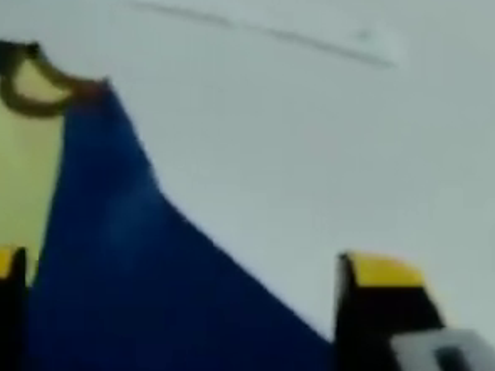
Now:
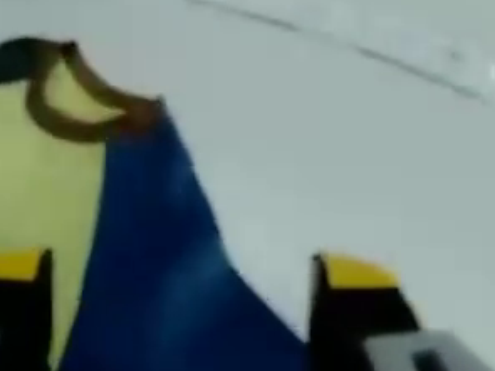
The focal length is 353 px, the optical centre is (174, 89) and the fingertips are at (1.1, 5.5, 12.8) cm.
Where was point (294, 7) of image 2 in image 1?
[244, 8]
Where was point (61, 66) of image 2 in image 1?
[27, 62]
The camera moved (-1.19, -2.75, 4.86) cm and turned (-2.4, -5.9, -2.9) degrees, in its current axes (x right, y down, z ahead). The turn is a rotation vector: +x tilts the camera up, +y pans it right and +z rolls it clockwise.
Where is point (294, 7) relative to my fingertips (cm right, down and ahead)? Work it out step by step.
In image 1: (244, 8)
Lens distortion: too large to triangulate
Depth by eye ~ 30.6 cm
Right of the camera ~ 11.0 cm
Down from the camera ~ -7.5 cm
Offset = (right, down, depth) - fingertips = (11.0, -7.5, 30.6) - (1.1, 5.5, 12.8) = (9.9, -13.0, 17.8) cm
Between the fingers? no
